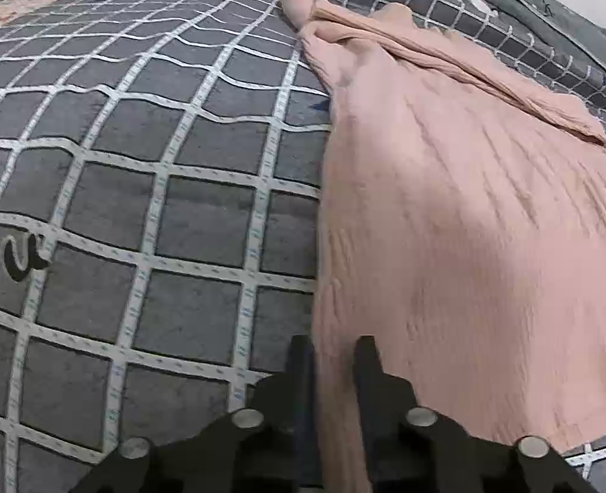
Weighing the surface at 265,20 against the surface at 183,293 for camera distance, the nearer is the surface at 183,293.
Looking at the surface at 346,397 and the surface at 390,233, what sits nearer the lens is the surface at 346,397.
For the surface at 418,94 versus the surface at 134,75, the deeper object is the surface at 418,94.
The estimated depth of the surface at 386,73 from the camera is 212 mm.
